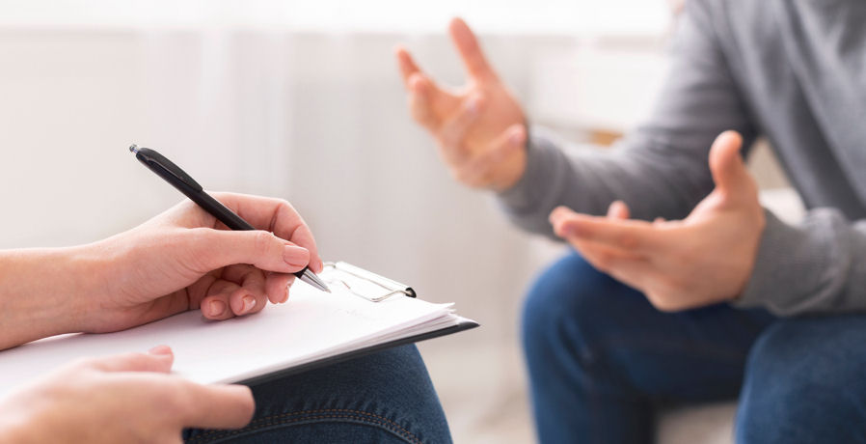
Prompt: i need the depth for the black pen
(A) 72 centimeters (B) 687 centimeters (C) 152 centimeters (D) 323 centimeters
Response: A

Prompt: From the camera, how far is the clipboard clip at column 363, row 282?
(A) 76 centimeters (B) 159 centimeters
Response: A

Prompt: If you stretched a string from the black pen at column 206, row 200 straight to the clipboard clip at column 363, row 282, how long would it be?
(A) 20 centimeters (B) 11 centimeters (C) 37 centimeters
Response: B

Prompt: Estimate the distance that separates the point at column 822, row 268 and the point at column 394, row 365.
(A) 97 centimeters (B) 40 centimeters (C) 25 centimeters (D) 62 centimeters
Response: B

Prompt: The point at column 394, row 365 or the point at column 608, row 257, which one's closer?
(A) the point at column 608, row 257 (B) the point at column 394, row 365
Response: B

